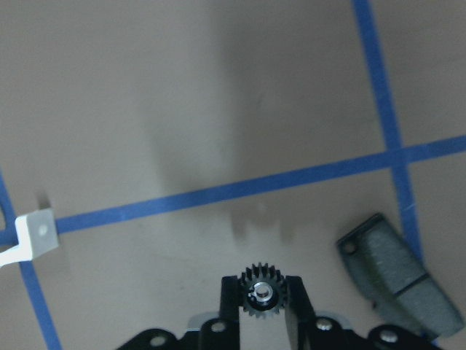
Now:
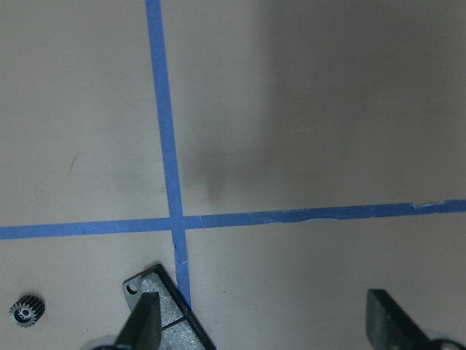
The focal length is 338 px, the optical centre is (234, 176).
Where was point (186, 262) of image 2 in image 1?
[412, 206]
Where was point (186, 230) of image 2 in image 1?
[409, 165]
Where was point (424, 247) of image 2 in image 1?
out of view
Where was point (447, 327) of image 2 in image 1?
out of view
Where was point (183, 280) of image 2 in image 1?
[411, 230]
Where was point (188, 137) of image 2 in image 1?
[401, 46]
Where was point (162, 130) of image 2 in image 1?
[368, 44]
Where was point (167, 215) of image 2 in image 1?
[383, 149]
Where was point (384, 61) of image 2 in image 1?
out of view
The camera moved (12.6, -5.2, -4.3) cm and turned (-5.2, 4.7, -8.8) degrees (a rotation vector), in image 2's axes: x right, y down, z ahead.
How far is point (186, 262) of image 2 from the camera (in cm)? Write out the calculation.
Match in image 1: (412, 206)
Lens distortion: small
With the camera's turn undone = (412, 206) rotated by (5.2, -4.7, 8.8) degrees = (373, 198)
Disparity in x = 373 - 186 = 187 px
Pixels from centre = 373 - 234 = 139 px
Depth = (focal length * move right - pixels from centre * move ahead) / disparity = (338 * 12.6 - 139 * (-4.3)) / 187 = (4258.8 - (-597.7)) / 187 = 4856.5 / 187 = 26.0 cm
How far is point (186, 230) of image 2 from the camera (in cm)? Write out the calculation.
Match in image 1: (409, 165)
Lens distortion: small
With the camera's turn undone = (409, 165) rotated by (5.2, -4.7, 8.8) degrees = (378, 159)
Disparity in x = 378 - 186 = 192 px
Pixels from centre = 378 - 234 = 144 px
Depth = (focal length * move right - pixels from centre * move ahead) / disparity = (338 * 12.6 - 144 * (-4.3)) / 192 = (4258.8 - (-619.2)) / 192 = 4878 / 192 = 25.4 cm
